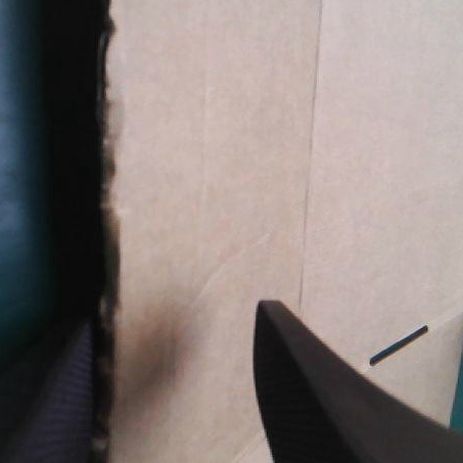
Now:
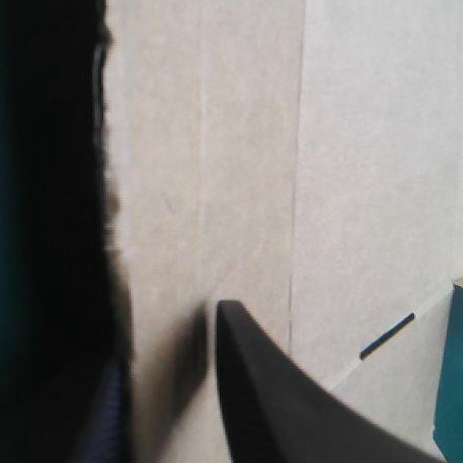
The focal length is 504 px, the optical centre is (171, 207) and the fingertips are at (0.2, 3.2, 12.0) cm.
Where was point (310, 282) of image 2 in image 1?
[321, 281]
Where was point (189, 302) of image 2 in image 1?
[189, 273]
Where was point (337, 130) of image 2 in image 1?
[352, 135]
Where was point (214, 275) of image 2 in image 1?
[216, 254]
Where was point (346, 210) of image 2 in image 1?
[360, 214]
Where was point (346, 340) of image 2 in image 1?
[357, 344]
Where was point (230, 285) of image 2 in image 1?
[233, 267]
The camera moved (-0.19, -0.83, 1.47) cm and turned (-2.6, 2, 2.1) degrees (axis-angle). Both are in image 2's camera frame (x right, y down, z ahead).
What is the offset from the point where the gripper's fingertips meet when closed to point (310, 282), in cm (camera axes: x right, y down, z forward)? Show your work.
Match in image 1: (321, 281)
Lens distortion: small
Corrected for the turn = (321, 281) rotated by (2.6, -2, -2.1) degrees = (303, 252)
Disparity in y = 252 - 282 = -30 px
Pixels from centre = 252 - 207 = 45 px
Depth = (focal length * move down - pixels from centre * move ahead) / disparity = (504 * (-0.83) - 45 * 1.47) / (-30) = (-418.32 - 66.15) / (-30) = -484.47 / (-30) = 16.1 cm
Right of the camera = (x - centre x) * depth / focal length = (310 - 171) * 16.1 / 504 = 4.4 cm
Down from the camera = (y - centre y) * depth / focal length = (282 - 207) * 16.1 / 504 = 2.4 cm
Offset = (right, down, depth) - fingertips = (4.4, 2.4, 16.1) - (0.2, 3.2, 12.0) = (4.2, -0.8, 4.1) cm
Between the fingers? no
